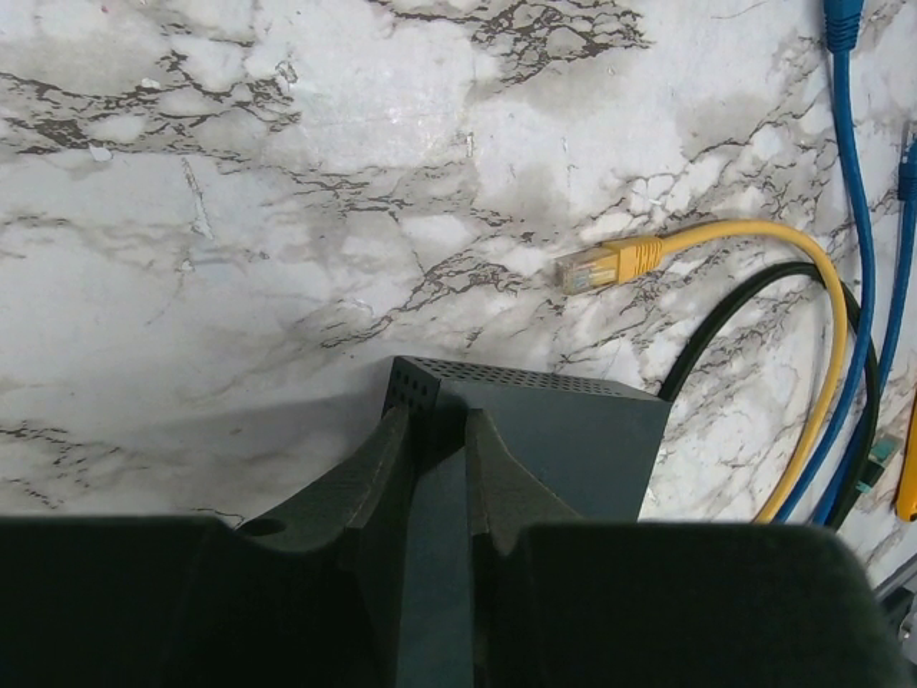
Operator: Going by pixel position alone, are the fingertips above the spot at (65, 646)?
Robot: Yes.
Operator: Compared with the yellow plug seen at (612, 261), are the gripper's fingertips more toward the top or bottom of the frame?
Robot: The gripper's fingertips are nearer the bottom of the frame than the yellow plug seen at (612, 261).
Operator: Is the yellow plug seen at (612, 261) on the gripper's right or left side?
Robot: Looks like right.
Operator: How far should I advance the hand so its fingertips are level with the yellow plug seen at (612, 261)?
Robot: 0.06 m in the pointing direction.
